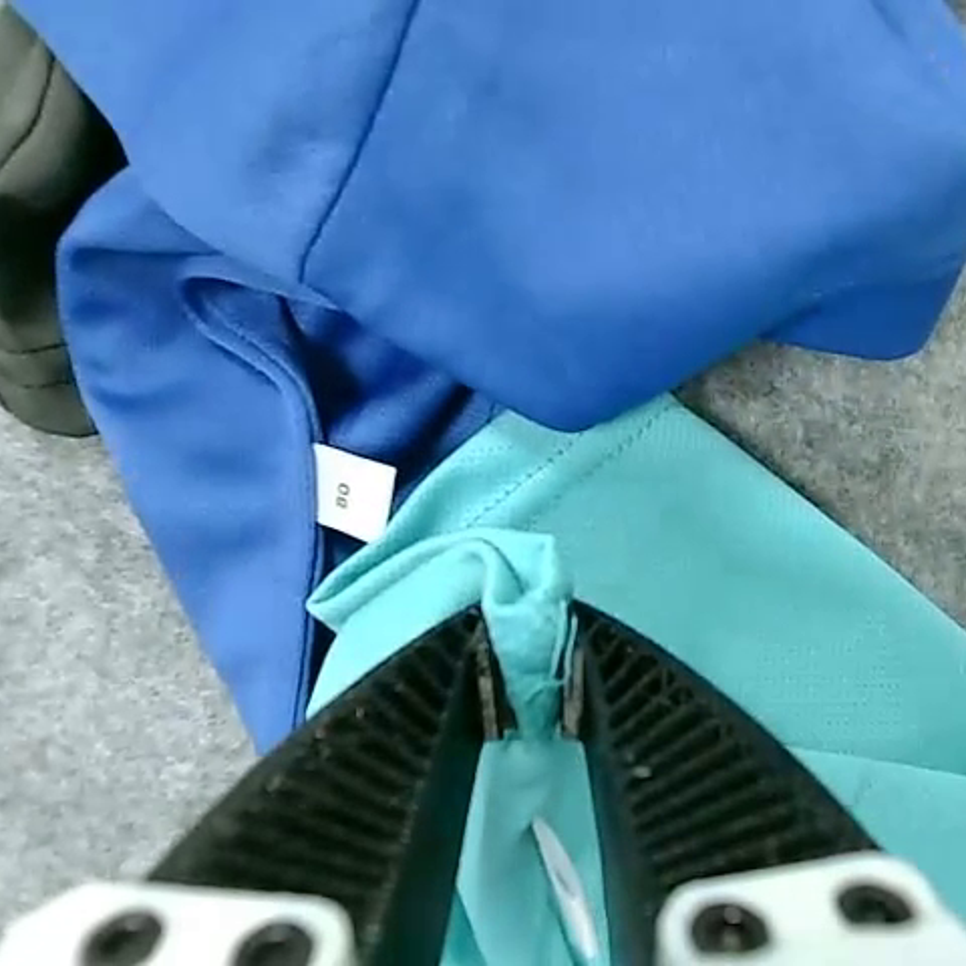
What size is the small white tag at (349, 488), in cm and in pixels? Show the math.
Physical size ≈ 1.3 cm
Endpoints: (336, 530), (359, 457)
Apparent size = √((359 - 336)² + (530 - 457)²) = 77 px
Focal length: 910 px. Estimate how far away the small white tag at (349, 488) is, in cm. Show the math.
Distance from the camera = focal length · physical size / apparent size = 910 · 1.3 / 77 = 15.4 cm
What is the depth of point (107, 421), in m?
0.163
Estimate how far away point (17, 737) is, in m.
0.171
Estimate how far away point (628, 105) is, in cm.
12.4
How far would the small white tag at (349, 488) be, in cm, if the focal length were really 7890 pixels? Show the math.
Distance from the camera = focal length · physical size / apparent size = 7890 · 1.3 / 77 = 133.2 cm
